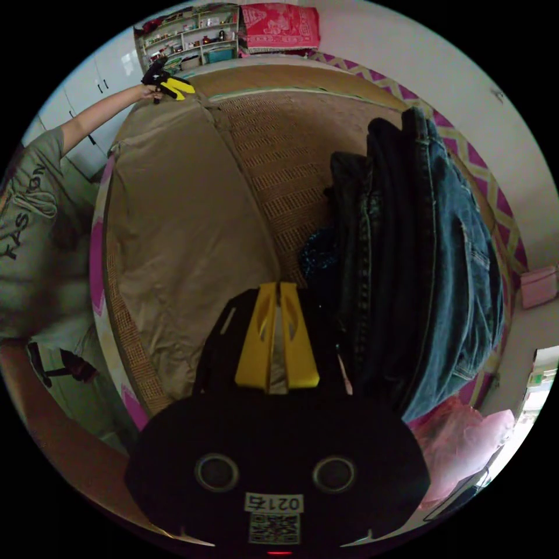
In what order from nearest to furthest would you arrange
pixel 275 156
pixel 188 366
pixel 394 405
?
1. pixel 394 405
2. pixel 188 366
3. pixel 275 156

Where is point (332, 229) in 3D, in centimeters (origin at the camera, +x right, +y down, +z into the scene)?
(7.8, -8.2, 23.7)

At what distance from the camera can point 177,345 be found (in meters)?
0.231

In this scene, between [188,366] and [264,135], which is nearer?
[188,366]

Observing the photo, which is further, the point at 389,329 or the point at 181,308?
the point at 181,308

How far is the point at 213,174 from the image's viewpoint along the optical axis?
0.948ft

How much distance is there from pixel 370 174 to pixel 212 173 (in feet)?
0.994

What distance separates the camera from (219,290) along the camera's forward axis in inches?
9.85

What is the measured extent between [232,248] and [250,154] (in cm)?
24.1

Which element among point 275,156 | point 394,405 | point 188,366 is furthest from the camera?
point 275,156

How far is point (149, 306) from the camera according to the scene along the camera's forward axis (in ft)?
0.764

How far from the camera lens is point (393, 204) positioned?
142 mm

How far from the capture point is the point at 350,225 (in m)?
0.193

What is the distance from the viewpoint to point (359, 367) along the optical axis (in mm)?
171

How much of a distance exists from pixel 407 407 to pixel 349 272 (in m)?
0.171

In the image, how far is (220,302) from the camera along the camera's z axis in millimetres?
247

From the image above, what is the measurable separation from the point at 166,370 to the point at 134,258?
0.695 feet

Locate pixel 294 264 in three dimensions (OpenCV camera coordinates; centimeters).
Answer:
(2.2, -3.2, 26.9)

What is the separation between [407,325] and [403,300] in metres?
0.025

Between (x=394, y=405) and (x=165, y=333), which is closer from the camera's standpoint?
(x=394, y=405)

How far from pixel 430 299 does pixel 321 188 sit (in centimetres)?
28.7

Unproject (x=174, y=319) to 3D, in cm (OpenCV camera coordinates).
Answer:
(-17.7, 5.9, 23.7)

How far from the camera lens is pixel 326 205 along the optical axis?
291 mm
